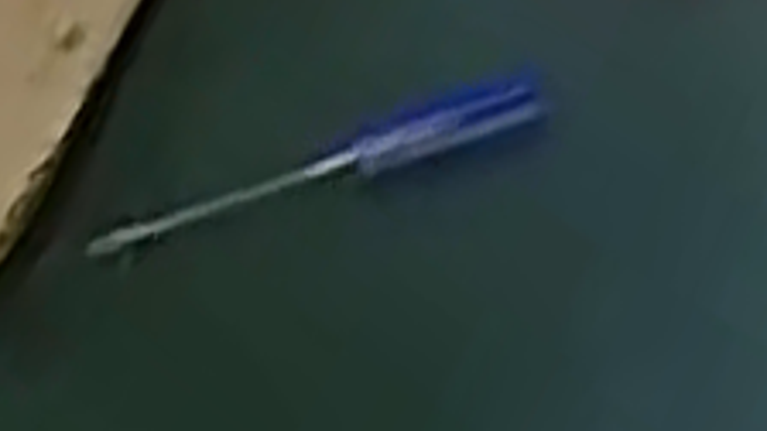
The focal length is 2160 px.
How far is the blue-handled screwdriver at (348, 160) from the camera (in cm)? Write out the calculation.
Opposite edges: (88, 246), (544, 95)
True size across the view ≈ 12.5 cm
Size in the image = √((544 - 88)² + (246 - 95)²) = 480 px
Depth = focal length · true size / size in the image = 2160 · 12.5 / 480 = 56.2 cm
